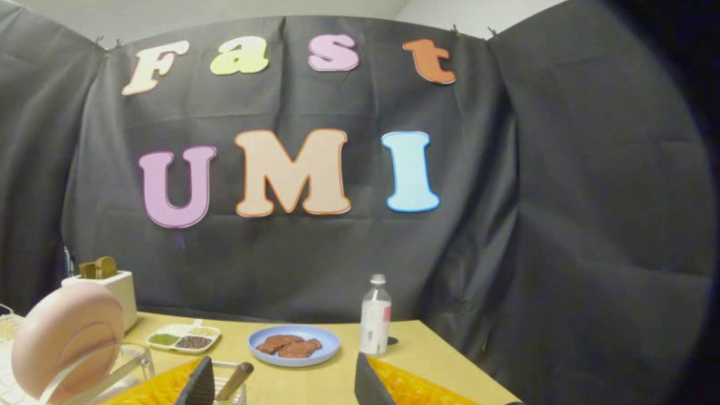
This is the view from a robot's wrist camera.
**Question:** Tell me how far into the scene pixel (147, 215) sits, measured from the camera. Report lengths in centimeters. No need to be exact.
**Answer:** Approximately 83 cm.

**Question:** How far does pixel (122, 153) lie from the point of view of this shot, in centimeters? No need to be exact.
**Answer:** Approximately 84 cm.

**Question:** Length of the straight line joining pixel (145, 62) and pixel (158, 360), in centimeters? No need to be exact.
**Answer:** Approximately 133 cm.

**Question:** So how far away from us is pixel (314, 253) in this picture, in centimeters? No need to be exact.
**Answer:** Approximately 88 cm.

**Question:** Let me know the depth of pixel (73, 159). Report lengths in centimeters. No need to be exact.
**Answer:** Approximately 78 cm.

**Question:** camera to pixel (145, 62) longer than camera to pixel (158, 360)?
**Answer:** Yes.

